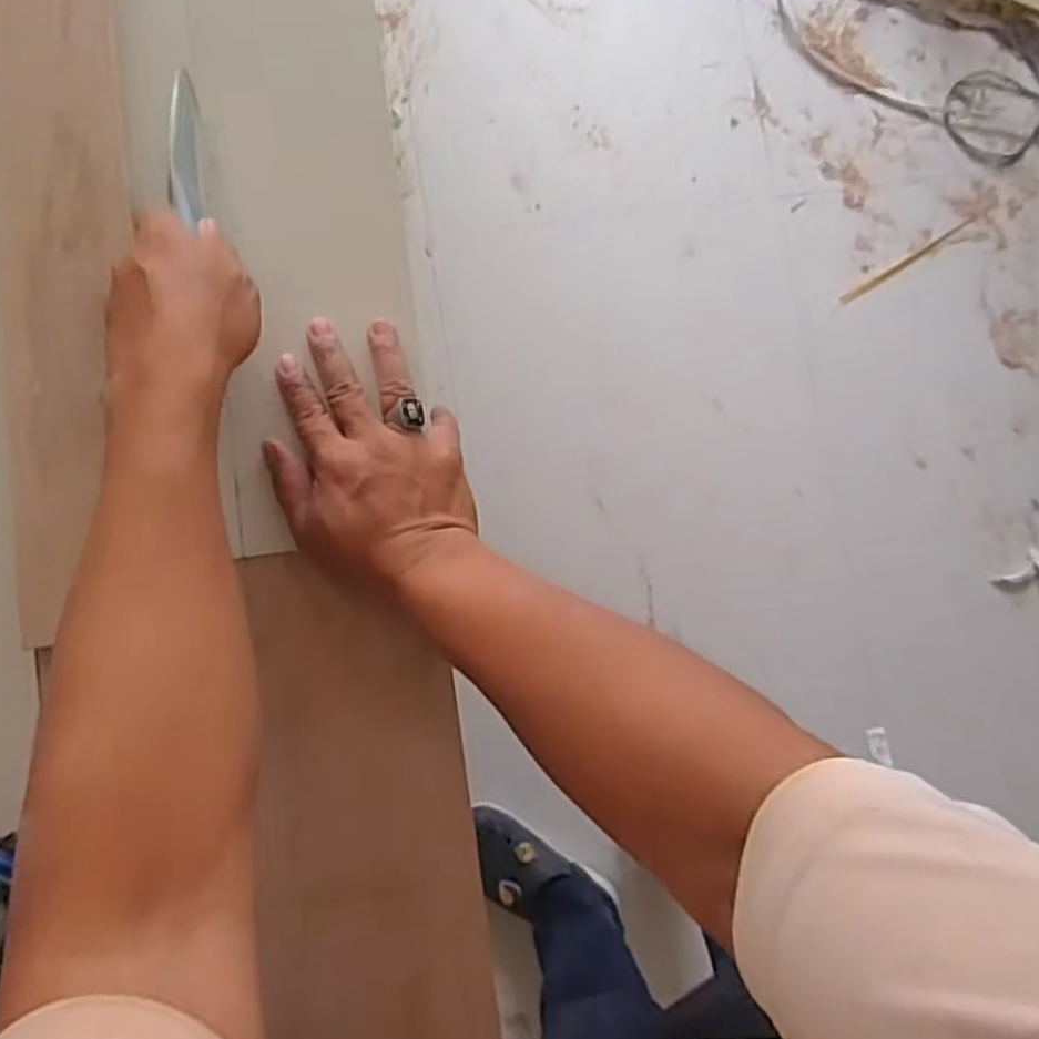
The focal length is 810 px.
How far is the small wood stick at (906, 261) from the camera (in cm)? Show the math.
Endpoints: (838, 302), (974, 220)
Real size ≈ 27.3 cm
Size in the image = √((974 - 838)² + (302 - 220)²) = 159 px
Depth = focal length · real size / size in the image = 810 · 27.3 / 159 = 139.1 cm
